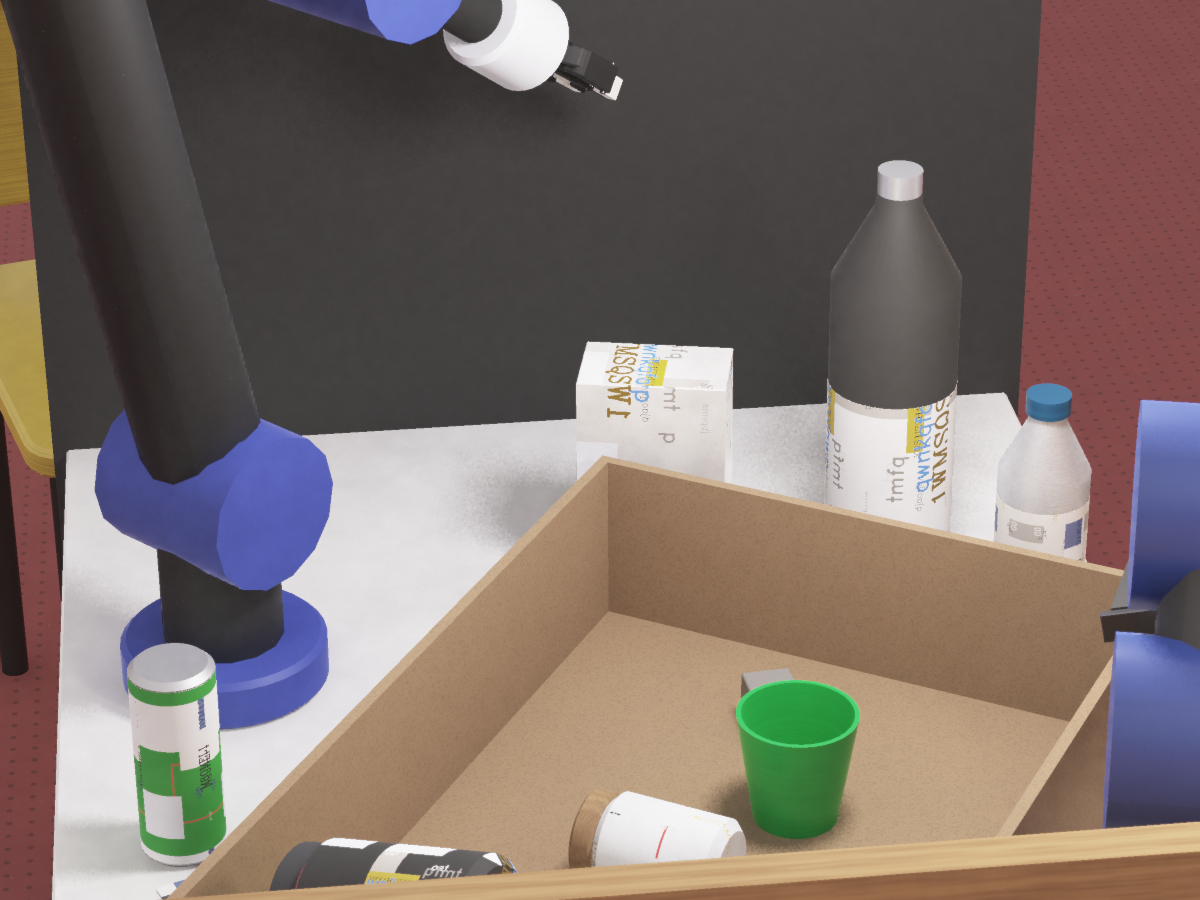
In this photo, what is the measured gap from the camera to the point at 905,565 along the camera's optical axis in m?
2.263

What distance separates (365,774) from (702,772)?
0.245 meters

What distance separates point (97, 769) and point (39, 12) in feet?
1.691

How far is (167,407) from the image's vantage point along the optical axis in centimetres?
216.2

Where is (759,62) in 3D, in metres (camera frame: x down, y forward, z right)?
(-0.282, 2.521, 0.116)

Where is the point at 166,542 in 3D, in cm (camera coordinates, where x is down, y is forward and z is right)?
(6.0, 222.6, -27.9)

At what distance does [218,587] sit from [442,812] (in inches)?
8.44

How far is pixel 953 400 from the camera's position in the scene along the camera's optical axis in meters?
2.348

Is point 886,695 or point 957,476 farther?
point 957,476

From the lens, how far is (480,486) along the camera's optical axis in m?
2.550

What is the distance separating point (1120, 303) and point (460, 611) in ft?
7.804

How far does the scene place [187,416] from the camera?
2.166 metres

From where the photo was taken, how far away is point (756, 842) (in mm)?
2143

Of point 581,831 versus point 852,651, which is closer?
point 581,831

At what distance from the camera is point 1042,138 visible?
4.866 m

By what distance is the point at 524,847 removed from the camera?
2.140 meters

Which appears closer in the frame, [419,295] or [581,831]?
[581,831]
